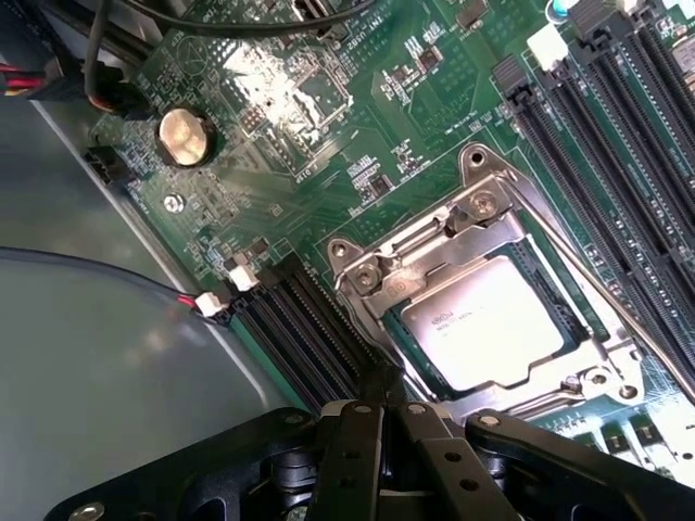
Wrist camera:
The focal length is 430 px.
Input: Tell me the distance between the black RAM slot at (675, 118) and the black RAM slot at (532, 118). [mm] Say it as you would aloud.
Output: Thirty-six millimetres.
